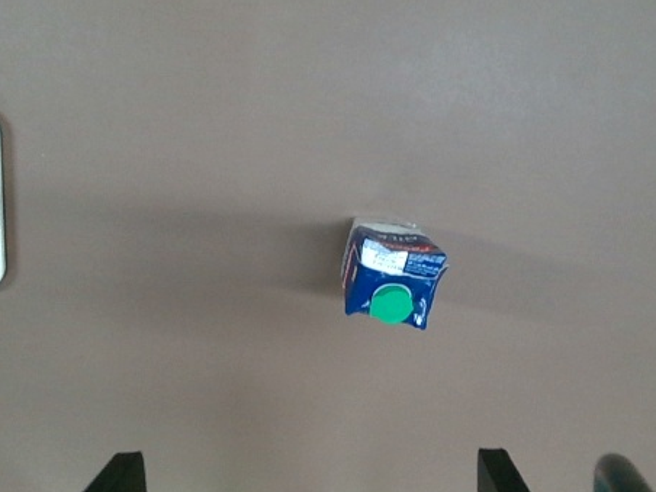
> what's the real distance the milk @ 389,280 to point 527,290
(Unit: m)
0.267 metres.
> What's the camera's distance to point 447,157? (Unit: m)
0.617 metres.
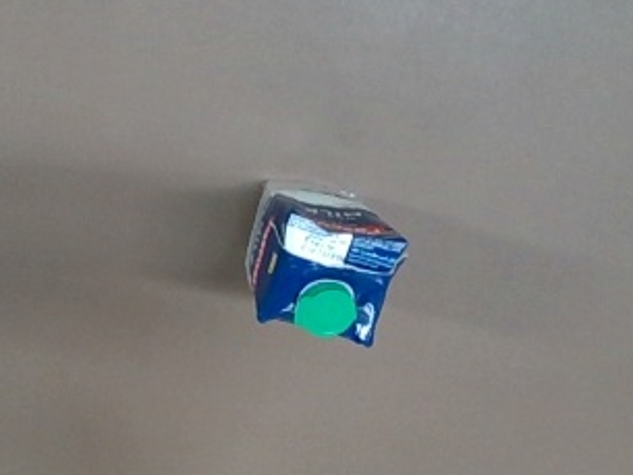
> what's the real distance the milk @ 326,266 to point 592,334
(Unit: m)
0.323 metres.
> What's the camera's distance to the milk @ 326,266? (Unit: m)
0.442 metres.
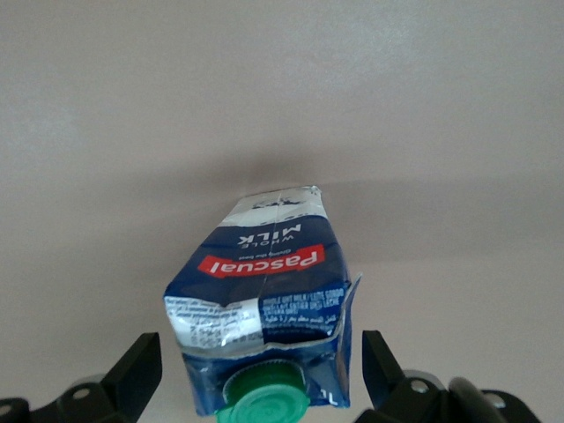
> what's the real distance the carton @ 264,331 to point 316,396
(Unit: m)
0.041 metres.
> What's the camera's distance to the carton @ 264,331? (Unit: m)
0.124 metres.
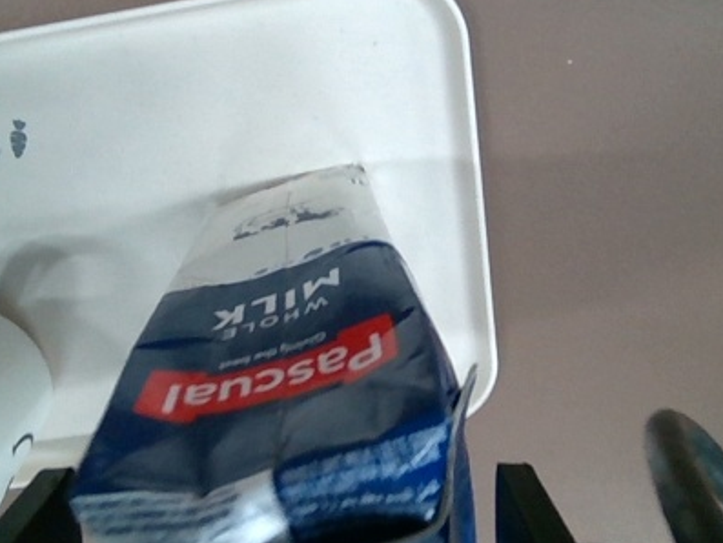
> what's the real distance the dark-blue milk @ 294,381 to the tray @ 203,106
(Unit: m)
0.176 metres.
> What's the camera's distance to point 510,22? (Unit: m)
0.283 metres.
